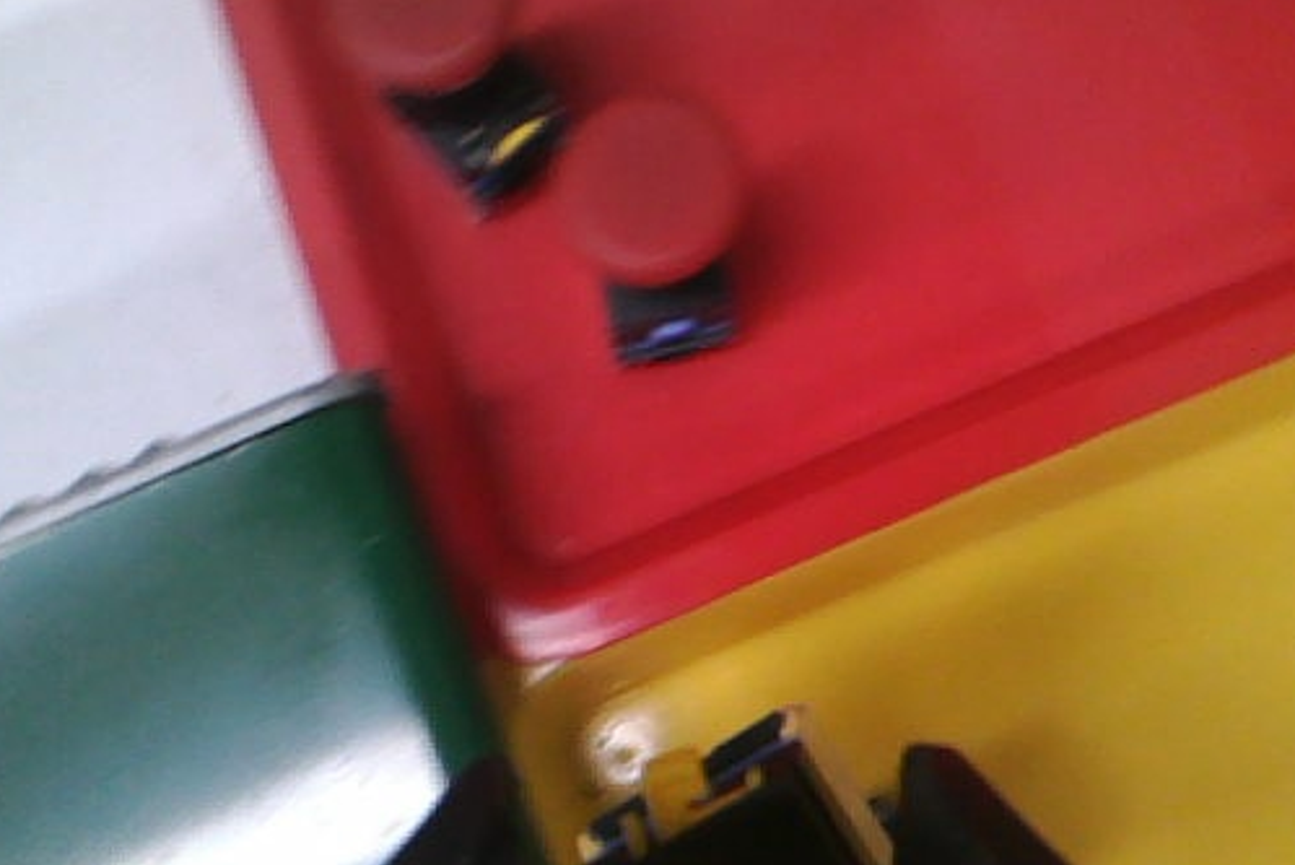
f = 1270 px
- I'm wondering how far the yellow tray near (1234,637) is from the red tray near (1083,164). Roughly is fine.
- 12 cm
- I'd like to know the width of the red button near (650,172). Roughly is fine.
- 3 cm
- Compare the depth of the red button near (650,172) and the yellow tray near (1234,637). Which is farther?
- The farther one is the yellow tray.
